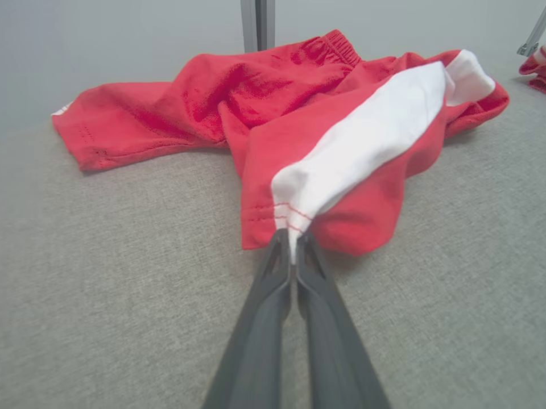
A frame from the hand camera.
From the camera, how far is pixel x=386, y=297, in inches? 5.0 inches
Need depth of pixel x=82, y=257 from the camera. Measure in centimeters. 14.7 centimeters
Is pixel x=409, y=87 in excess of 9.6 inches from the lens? no
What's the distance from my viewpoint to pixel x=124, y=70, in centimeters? 49.5 centimeters
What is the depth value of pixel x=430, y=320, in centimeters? 12.0 centimeters
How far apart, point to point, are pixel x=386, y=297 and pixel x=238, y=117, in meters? 0.141 meters
